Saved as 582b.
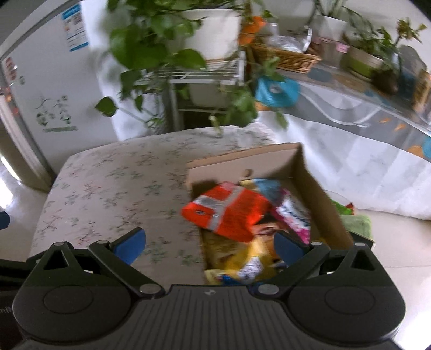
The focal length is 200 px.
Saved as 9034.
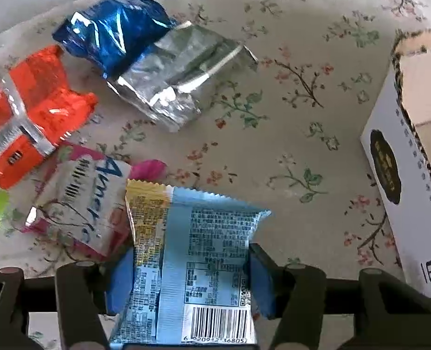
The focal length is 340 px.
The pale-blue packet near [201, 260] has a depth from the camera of 13 cm.
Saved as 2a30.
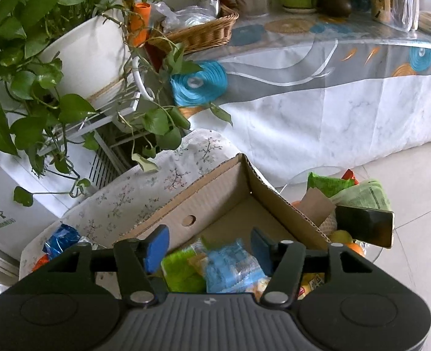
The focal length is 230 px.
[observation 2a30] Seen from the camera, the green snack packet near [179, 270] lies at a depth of 26 cm.
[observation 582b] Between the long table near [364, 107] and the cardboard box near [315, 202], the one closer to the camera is the cardboard box.
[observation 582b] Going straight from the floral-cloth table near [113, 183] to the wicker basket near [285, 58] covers 51 cm.
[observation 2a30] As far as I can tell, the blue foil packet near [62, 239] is 33 cm from the camera.
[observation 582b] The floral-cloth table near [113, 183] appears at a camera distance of 39 cm.
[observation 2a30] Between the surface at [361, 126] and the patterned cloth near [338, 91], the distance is 16 cm.
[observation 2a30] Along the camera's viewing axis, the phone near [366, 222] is 39 cm out.
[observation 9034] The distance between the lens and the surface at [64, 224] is 19 cm.
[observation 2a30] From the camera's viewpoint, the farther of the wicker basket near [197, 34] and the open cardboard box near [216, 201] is the wicker basket.
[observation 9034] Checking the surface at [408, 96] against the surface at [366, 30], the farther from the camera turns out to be the surface at [366, 30].
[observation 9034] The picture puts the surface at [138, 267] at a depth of 13 cm.
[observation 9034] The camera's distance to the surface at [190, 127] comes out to 23 cm.
